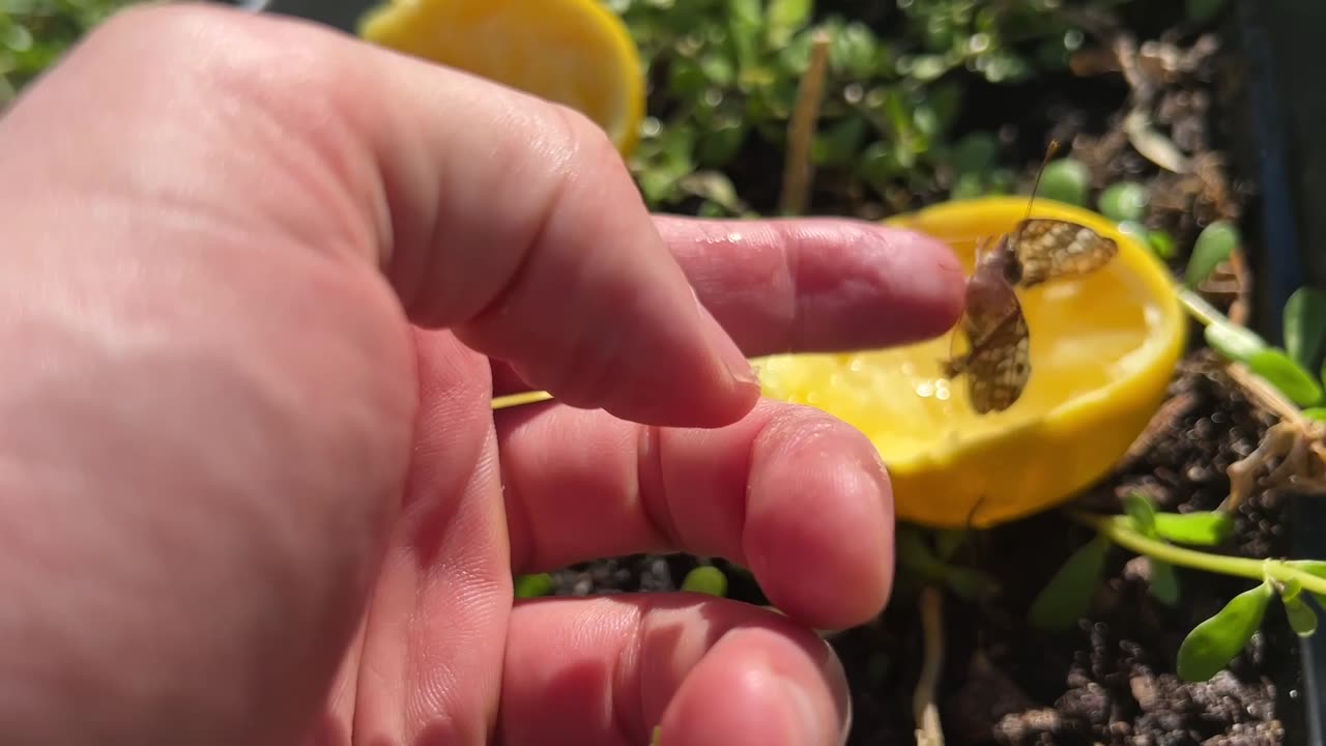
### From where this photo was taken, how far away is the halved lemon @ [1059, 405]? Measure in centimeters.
23.7 centimeters from the camera.

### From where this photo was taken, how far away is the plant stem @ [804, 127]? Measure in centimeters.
27.4 centimeters from the camera.

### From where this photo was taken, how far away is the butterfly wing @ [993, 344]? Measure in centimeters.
23.7 centimeters from the camera.

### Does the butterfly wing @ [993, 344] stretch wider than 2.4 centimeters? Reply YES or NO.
NO

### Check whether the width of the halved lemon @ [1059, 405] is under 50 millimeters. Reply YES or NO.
NO

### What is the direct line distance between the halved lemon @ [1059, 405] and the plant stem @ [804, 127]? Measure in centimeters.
Best guess: 7.0 centimeters.

